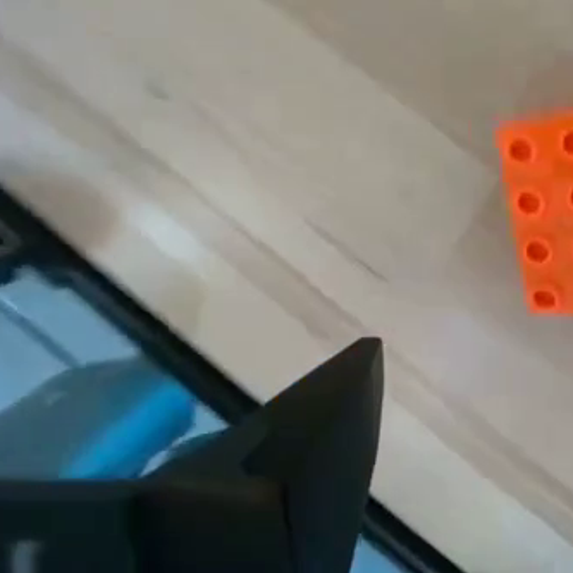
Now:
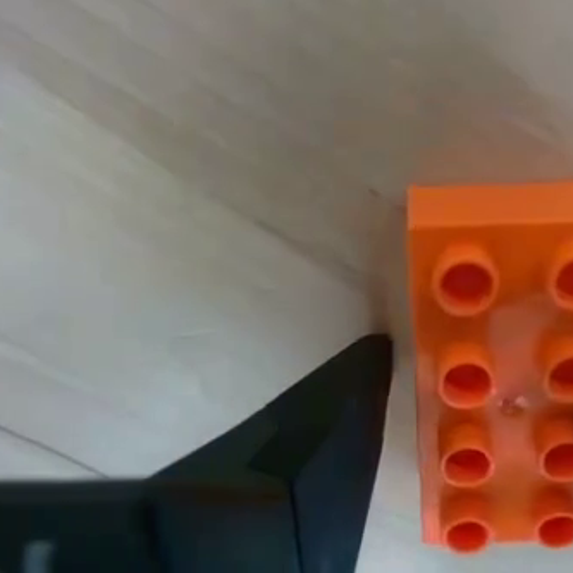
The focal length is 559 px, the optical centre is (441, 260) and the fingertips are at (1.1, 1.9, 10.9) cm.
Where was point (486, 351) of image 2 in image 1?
[535, 185]
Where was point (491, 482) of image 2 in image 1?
[550, 263]
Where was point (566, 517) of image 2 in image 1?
out of view
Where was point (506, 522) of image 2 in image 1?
[564, 290]
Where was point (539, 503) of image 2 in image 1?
out of view
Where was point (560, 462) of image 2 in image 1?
out of view
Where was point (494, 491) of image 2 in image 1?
[553, 270]
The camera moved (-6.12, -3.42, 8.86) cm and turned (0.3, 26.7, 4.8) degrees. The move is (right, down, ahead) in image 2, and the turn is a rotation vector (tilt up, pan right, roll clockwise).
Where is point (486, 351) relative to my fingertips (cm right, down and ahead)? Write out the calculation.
Same point in image 1: (535, 185)
Lens distortion: small
With the camera's turn undone = (535, 185) rotated by (-0.3, -26.7, -4.8) degrees = (262, 189)
Disparity in x = 262 - 486 = -224 px
Pixels from centre = 262 - 441 = -179 px
Depth = (focal length * move right - pixels from centre * move ahead) / disparity = (559 * (-6.12) - (-179) * 8.86) / (-224) = (-3421.08 - (-1585.94)) / (-224) = -1835.14 / (-224) = 8.2 cm
Right of the camera = (x - centre x) * depth / focal length = (486 - 441) * 8.2 / 559 = 0.7 cm
Down from the camera = (y - centre y) * depth / focal length = (351 - 260) * 8.2 / 559 = 1.3 cm
Offset = (right, down, depth) - fingertips = (0.7, 1.3, 8.2) - (1.1, 1.9, 10.9) = (-0.4, -0.6, -2.7) cm
Is that point where the fingertips would close? maybe
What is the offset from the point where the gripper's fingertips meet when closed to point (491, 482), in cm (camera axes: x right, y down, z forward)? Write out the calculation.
Same point in image 1: (550, 263)
Lens distortion: small
With the camera's turn undone = (550, 263) rotated by (-0.3, -26.7, -4.8) degrees = (285, 268)
Disparity in y = 268 - 482 = -214 px
Pixels from centre = 268 - 260 = 8 px
Depth = (focal length * move down - pixels from centre * move ahead) / disparity = (559 * (-3.42) - 8 * 8.86) / (-214) = (-1911.78 - 70.88) / (-214) = -1982.66 / (-214) = 9.3 cm
Right of the camera = (x - centre x) * depth / focal length = (491 - 441) * 9.3 / 559 = 0.8 cm
Down from the camera = (y - centre y) * depth / focal length = (482 - 260) * 9.3 / 559 = 3.7 cm
Offset = (right, down, depth) - fingertips = (0.8, 3.7, 9.3) - (1.1, 1.9, 10.9) = (-0.3, 1.8, -1.6) cm
Is that point where the fingertips would close? maybe
